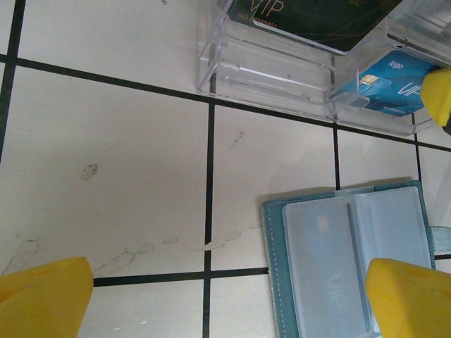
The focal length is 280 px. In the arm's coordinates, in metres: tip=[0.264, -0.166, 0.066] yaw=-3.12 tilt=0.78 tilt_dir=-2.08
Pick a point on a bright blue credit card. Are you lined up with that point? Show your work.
Bright blue credit card: pixel (392, 81)
Going straight down, the gripper lands at: (177, 255)
Error right in the picture ≈ 0.135 m
Error up in the picture ≈ 0.112 m
Picture right, in the arm's axes = (cos(yaw), sin(yaw)) = (cos(-3.12), sin(-3.12)) = (-1.000, -0.022)
Picture up, in the arm's axes = (-sin(yaw), cos(yaw)) = (0.022, -1.000)
Move = error right × picture right + error up × picture up = 0.135 × (-1.000, -0.022) + 0.112 × (0.022, -1.000) = (-0.133, -0.115) m
New position = tip + move = (0.264, -0.166) + (-0.133, -0.115) = (0.131, -0.281) m
Length of the move = √((-0.133)² + (-0.115)²) = 0.176 m
Lined up (within 0.02 m)? 0.176 ≥ 0.02, so no
